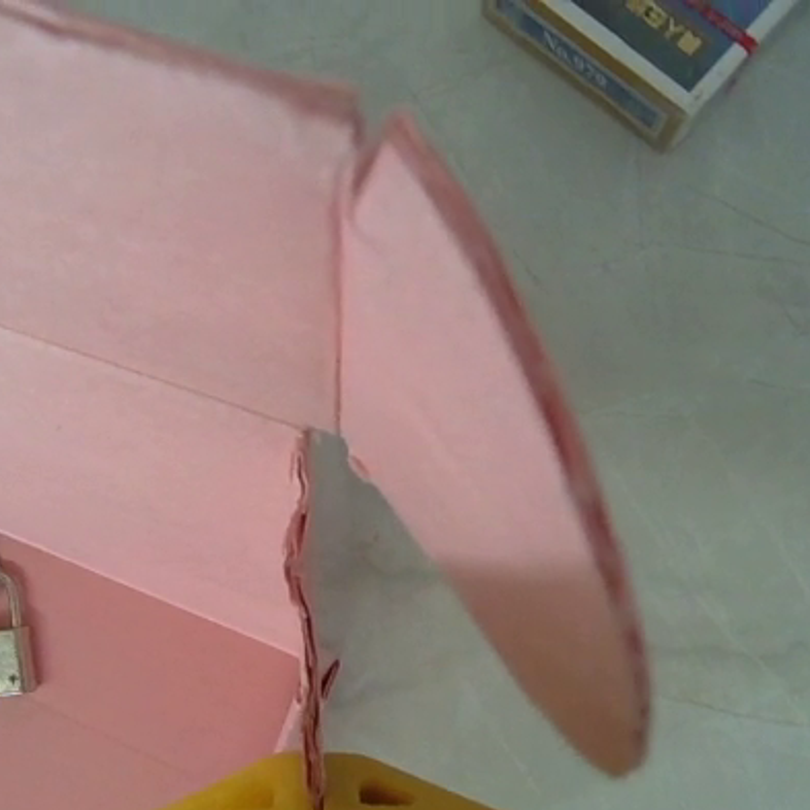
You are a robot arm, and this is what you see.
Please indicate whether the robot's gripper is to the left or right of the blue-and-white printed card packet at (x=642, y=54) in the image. left
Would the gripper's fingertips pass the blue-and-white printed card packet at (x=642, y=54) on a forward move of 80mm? nope
